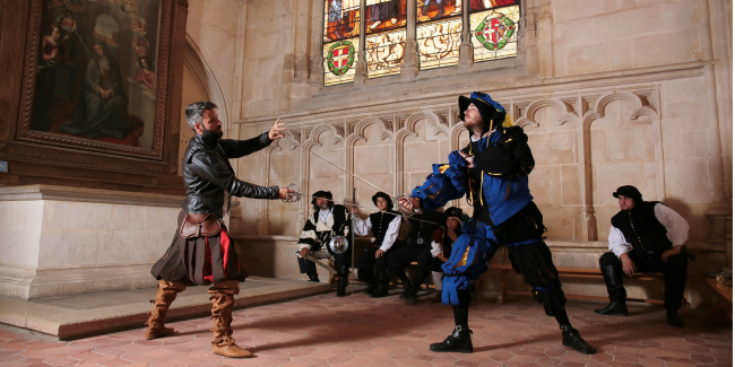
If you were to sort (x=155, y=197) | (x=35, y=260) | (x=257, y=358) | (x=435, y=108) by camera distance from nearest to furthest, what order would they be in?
(x=257, y=358) < (x=35, y=260) < (x=155, y=197) < (x=435, y=108)

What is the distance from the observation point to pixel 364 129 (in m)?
7.27

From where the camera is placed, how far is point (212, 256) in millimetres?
2834

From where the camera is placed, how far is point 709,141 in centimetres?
527

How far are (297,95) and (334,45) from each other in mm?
1132

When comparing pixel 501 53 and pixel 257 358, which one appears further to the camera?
pixel 501 53

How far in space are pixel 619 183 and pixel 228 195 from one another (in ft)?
15.5

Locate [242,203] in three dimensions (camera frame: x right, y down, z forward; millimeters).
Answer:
(-2175, 354, 8141)

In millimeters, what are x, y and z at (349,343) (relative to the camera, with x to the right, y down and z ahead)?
(-117, 1068, 3111)

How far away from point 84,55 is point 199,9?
97.7 inches

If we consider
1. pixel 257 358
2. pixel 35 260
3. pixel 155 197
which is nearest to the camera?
pixel 257 358

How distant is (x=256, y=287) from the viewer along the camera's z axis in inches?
209

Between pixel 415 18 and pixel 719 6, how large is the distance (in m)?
3.94

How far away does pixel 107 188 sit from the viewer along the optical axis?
20.1 feet

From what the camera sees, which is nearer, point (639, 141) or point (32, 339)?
point (32, 339)

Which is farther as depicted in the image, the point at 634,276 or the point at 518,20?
the point at 518,20

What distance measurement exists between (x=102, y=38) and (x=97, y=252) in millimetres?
3173

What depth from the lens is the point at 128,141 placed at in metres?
6.52

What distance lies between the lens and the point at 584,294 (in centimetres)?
543

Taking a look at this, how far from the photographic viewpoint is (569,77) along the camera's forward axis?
593 cm

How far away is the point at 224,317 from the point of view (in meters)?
2.78

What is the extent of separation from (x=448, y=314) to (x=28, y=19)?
5789mm

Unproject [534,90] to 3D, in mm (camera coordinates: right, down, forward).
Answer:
(2176, -1210, 6102)
